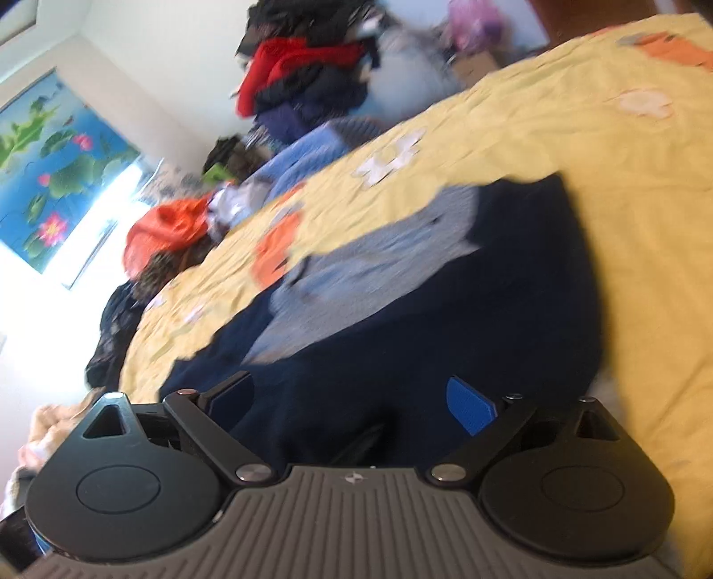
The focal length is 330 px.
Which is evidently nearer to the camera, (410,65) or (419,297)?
(419,297)

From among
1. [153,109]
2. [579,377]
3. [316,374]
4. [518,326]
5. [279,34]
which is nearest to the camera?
[579,377]

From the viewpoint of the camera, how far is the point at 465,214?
0.226 meters

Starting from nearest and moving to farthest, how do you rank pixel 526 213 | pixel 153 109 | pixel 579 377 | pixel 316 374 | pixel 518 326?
1. pixel 579 377
2. pixel 518 326
3. pixel 526 213
4. pixel 316 374
5. pixel 153 109

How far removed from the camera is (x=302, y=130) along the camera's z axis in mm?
1296

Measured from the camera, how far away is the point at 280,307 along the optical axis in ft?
1.016

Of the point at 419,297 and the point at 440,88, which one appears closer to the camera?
the point at 419,297

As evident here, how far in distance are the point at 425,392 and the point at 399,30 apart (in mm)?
1676

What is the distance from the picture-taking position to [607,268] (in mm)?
135

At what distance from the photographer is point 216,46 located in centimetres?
167.7

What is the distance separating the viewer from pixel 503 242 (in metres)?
0.187

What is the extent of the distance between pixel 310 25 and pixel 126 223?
1729 mm

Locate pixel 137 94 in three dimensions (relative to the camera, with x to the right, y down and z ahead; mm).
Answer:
(-1812, -1717, 1952)

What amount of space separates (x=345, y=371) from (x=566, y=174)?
0.204 meters

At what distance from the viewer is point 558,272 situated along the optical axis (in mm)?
149

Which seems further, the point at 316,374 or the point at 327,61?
the point at 327,61

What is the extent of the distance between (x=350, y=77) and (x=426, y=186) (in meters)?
1.308

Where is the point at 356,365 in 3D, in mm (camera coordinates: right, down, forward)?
(3, 42, 207)

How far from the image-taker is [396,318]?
0.684 feet

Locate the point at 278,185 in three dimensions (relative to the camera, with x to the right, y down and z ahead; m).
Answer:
(-0.151, -0.231, 0.639)

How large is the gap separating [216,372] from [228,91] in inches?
96.36

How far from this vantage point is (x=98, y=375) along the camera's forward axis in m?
0.723

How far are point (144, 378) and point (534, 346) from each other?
0.594 meters
